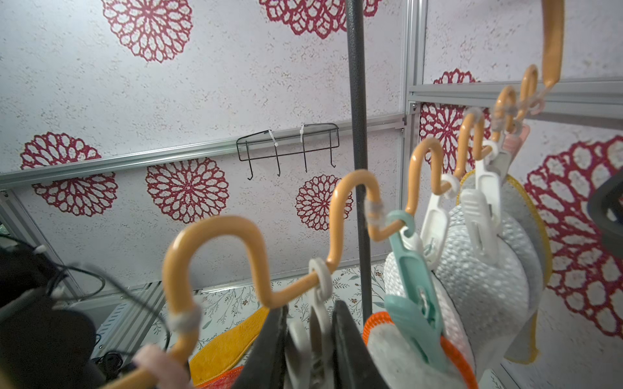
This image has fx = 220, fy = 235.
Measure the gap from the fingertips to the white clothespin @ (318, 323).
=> Approximately 1.3 centimeters.
